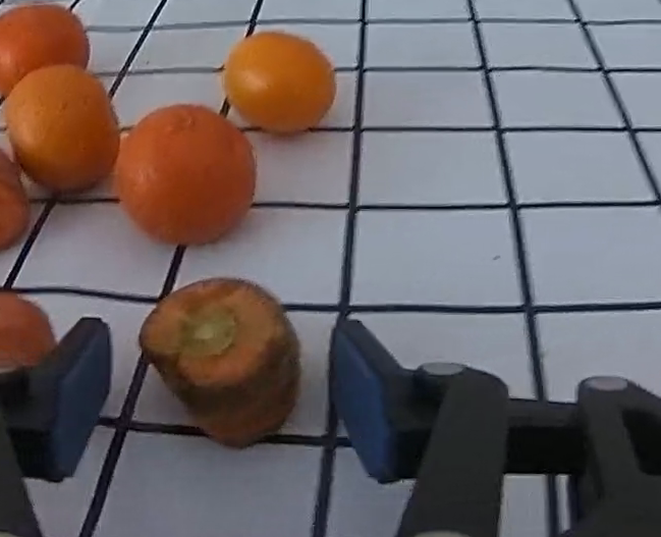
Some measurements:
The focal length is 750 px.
Tell me the distance from the viewpoint to the spot at (239, 262). 8.1 inches
I need to know: is the spot at (466, 330) nearer the camera than the spot at (62, 38) is? yep
the camera and the spot at (64, 17) more than 20 inches apart? nope
